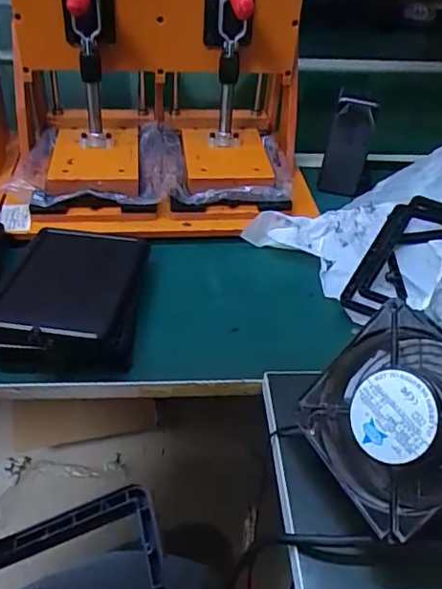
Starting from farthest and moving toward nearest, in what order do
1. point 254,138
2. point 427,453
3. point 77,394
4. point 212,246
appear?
point 254,138 > point 212,246 > point 77,394 > point 427,453

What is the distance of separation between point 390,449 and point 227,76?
1.533 feet

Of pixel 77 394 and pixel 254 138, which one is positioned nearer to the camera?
pixel 77 394

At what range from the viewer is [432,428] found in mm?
351

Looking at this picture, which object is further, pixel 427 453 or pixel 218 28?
pixel 218 28

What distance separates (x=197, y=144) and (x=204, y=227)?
136 millimetres

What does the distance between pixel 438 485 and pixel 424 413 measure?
0.187 feet

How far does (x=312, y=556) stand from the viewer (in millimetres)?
369

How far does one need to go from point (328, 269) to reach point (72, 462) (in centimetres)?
89.8

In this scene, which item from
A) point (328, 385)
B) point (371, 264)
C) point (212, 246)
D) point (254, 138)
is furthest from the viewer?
point (254, 138)

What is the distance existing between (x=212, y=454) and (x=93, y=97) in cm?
84.7

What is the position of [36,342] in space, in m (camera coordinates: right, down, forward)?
(-0.158, 0.041, 0.471)

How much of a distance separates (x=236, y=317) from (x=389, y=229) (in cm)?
19.1

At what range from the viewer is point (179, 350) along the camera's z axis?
20.42 inches

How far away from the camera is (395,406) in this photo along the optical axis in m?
0.371

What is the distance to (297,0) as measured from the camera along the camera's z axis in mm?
601

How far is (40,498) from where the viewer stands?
1240 millimetres

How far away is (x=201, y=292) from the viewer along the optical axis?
1.927 feet

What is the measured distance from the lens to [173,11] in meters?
0.620

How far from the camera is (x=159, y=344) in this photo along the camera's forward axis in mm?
524

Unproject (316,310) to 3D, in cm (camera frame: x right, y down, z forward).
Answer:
(9.8, 1.6, 57.0)

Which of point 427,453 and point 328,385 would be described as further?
point 328,385

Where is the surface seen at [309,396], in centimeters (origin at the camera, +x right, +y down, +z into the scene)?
(6.6, 7.6, 41.5)
